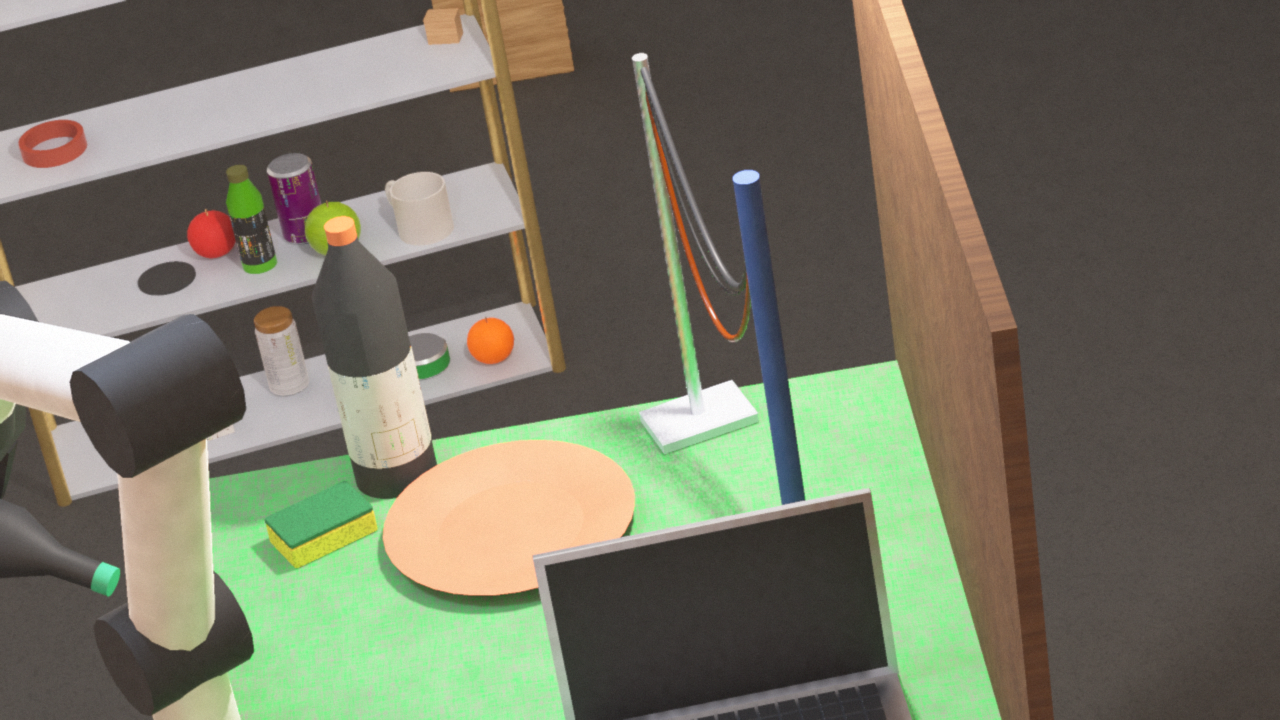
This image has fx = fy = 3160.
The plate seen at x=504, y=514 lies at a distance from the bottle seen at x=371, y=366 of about 0.20 meters.
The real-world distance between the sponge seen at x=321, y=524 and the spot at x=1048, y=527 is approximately 1.36 meters.
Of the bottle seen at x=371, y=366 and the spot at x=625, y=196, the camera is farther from the spot at x=625, y=196.
